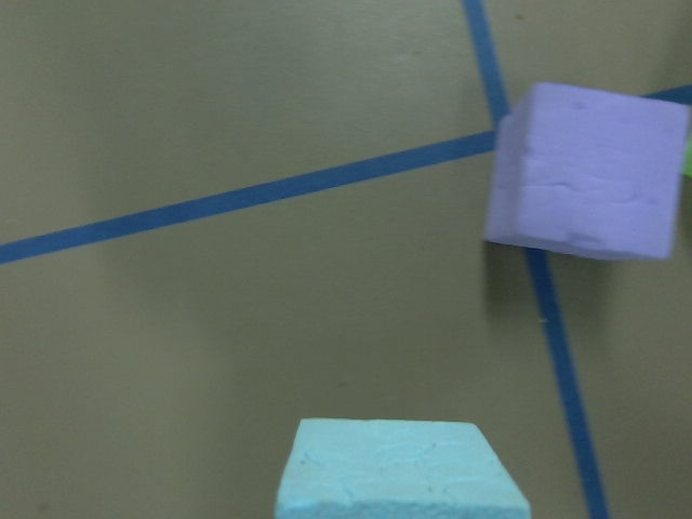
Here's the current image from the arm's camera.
| point (416, 87) distance to camera | 253 millimetres. |
| point (23, 290) depth estimate | 265 millimetres. |
| camera-to-point (474, 474) distance | 121 millimetres. |
| lens-to-point (561, 115) distance | 191 millimetres. |
